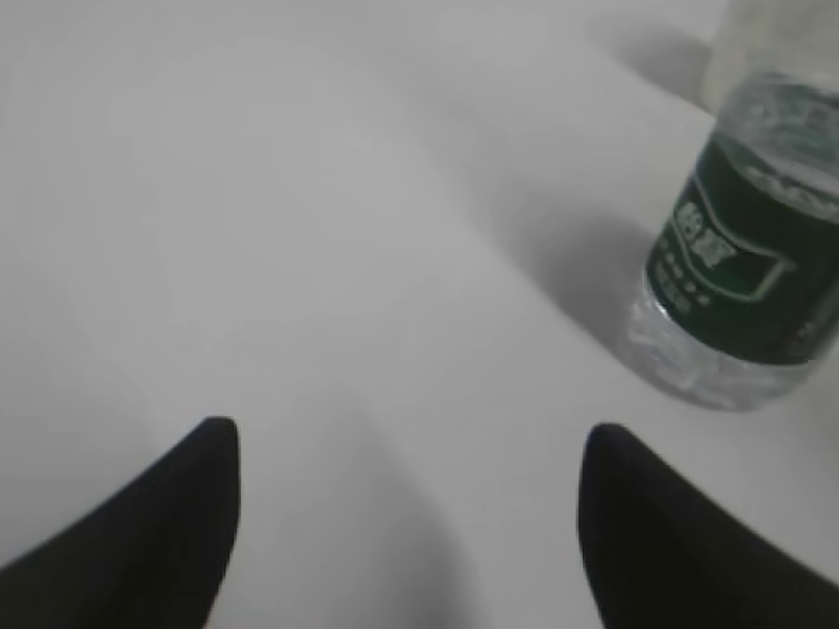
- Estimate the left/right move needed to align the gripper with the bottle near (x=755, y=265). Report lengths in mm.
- Approximately 84 millimeters to the right.
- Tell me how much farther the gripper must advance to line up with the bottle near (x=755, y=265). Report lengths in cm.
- That'd be 6.2 centimeters.
